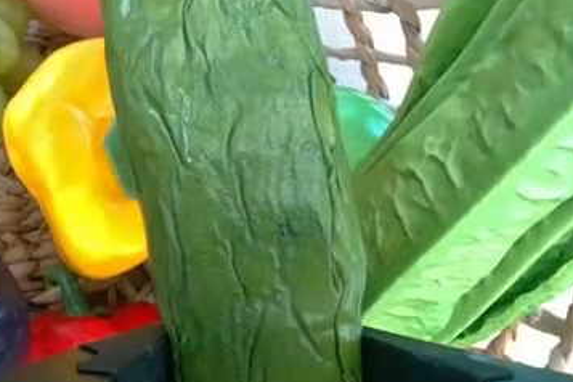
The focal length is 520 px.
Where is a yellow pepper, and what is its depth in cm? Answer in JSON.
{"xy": [71, 161], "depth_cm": 16.0}
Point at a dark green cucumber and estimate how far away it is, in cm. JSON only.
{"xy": [246, 195], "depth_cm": 9.2}
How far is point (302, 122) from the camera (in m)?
0.092
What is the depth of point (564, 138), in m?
0.101
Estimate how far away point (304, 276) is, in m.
0.093
